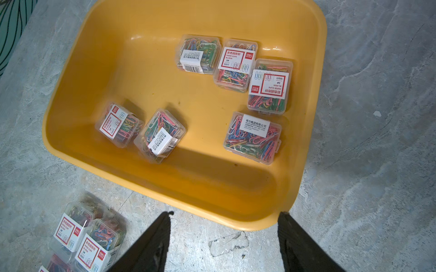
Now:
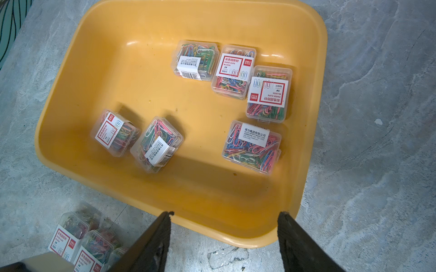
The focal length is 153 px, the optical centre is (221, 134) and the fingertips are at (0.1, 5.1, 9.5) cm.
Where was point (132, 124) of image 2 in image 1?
[136, 116]
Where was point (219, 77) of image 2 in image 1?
[221, 70]
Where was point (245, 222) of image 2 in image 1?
[245, 208]
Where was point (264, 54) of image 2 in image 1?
[266, 48]
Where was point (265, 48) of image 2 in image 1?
[266, 42]
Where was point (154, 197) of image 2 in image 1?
[157, 186]
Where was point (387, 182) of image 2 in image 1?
[385, 172]
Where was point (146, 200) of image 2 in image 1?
[150, 188]
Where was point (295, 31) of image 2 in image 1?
[296, 25]
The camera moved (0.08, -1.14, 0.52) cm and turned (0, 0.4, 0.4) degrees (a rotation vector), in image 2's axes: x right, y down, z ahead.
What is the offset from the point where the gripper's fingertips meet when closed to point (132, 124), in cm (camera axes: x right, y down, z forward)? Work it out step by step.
Match in image 1: (136, 116)
Lens distortion: small
Without the rotation = (136, 116) rotated by (0, -0.4, -0.4) degrees = (134, 117)
Shift in y = 117 − 124 = -7 px, too small to triangulate
Estimated depth ≈ 25.4 cm
Right of the camera ≈ -14.8 cm
Down from the camera ≈ -1.5 cm
From the fingertips = (right, down, depth) − fingertips = (-14.8, -1.5, 25.4) − (0.1, 5.1, 9.5) = (-14.9, -6.6, 15.9) cm
Between the fingers? no
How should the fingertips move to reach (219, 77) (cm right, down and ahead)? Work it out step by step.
Match in image 1: (221, 70)
Lens distortion: small
Without the rotation = (221, 70) rotated by (0, -0.4, -0.4) degrees = (219, 70)
Shift in y = 70 − 77 = -7 px, too small to triangulate
Estimated depth ≈ 22.0 cm
Right of the camera ≈ -0.3 cm
Down from the camera ≈ -7.7 cm
From the fingertips = (right, down, depth) − fingertips = (-0.3, -7.7, 22.0) − (0.1, 5.1, 9.5) = (-0.4, -12.8, 12.5) cm
Between the fingers? no
